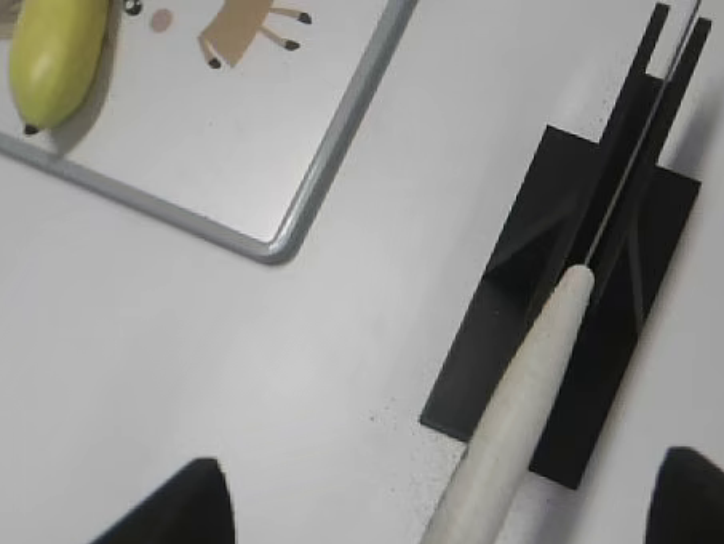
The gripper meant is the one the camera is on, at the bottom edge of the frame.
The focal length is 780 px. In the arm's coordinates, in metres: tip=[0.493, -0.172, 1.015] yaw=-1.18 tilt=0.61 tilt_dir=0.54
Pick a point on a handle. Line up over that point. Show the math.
Handle: pixel (488, 482)
Spot straight below the gripper: (470, 509)
Error right in the image ≈ 0.005 m
Error up in the image ≈ 0.008 m
Image right, in the arm's axes = (cos(yaw), sin(yaw)) = (cos(-1.18), sin(-1.18)) = (0.381, -0.925)
Image up, in the arm's axes = (-sin(yaw), cos(yaw)) = (0.925, 0.381)
Move = error right × image right + error up × image up = 0.005 × (0.381, -0.925) + 0.008 × (0.925, 0.381) = (0.009, -0.002) m
New position = tip + move = (0.493, -0.172) + (0.009, -0.002) = (0.502, -0.174) m
Length of the move = √(0.009² + (-0.002)²) = 0.009 m
Lined up to begin with (within 0.02 m)? 0.009 < 0.02, so yes
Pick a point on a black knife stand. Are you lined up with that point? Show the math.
Black knife stand: pixel (630, 333)
Spot straight below the gripper: (470, 509)
Error right in the image ≈ 0.066 m
Error up in the image ≈ 0.076 m
Image right, in the arm's axes = (cos(yaw), sin(yaw)) = (cos(-1.18), sin(-1.18)) = (0.381, -0.925)
Image up, in the arm's axes = (-sin(yaw), cos(yaw)) = (0.925, 0.381)
Move = error right × image right + error up × image up = 0.066 × (0.381, -0.925) + 0.076 × (0.925, 0.381) = (0.095, -0.032) m
New position = tip + move = (0.493, -0.172) + (0.095, -0.032) = (0.588, -0.204) m
Length of the move = √(0.095² + (-0.032)²) = 0.100 m
Lined up (within 0.02 m)? 0.100 ≥ 0.02, so no
